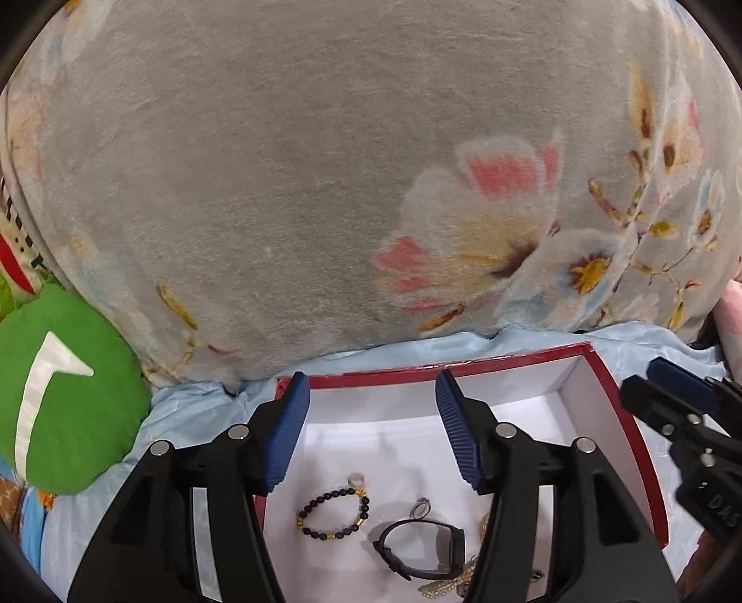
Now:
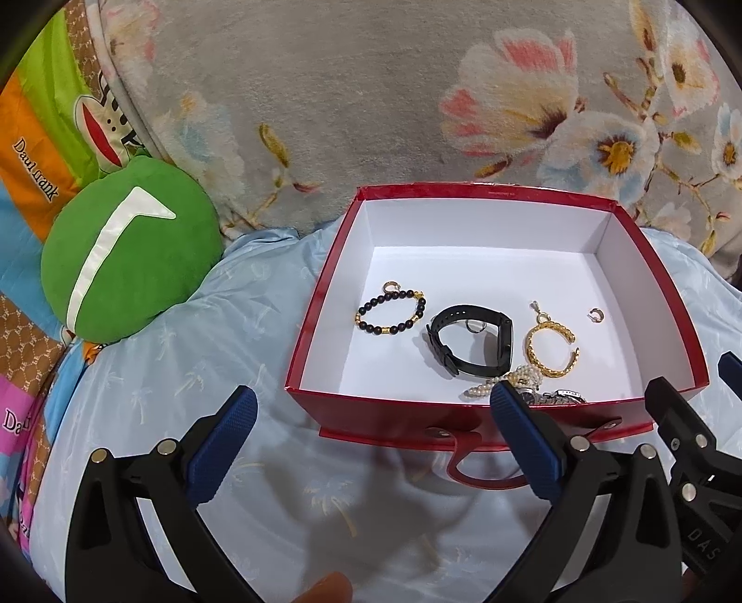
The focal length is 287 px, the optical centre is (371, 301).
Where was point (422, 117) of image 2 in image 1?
[350, 275]
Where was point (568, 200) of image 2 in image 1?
[533, 360]
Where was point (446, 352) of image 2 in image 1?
[397, 563]
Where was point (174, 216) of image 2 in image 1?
[92, 372]
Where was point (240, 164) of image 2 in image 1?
[147, 321]
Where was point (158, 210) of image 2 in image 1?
[75, 365]
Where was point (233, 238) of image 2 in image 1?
[158, 385]
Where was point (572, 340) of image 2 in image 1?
hidden
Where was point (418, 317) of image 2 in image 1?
[363, 519]
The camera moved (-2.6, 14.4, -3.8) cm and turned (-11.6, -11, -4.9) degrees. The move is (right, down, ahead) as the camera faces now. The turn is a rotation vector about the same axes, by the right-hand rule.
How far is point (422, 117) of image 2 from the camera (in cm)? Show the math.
Same point in image 1: (350, 275)
Lens distortion: too large to triangulate
Depth: about 28.5 cm
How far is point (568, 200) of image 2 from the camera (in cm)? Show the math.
Same point in image 1: (533, 360)
Lens distortion: too large to triangulate
Depth: about 26.0 cm
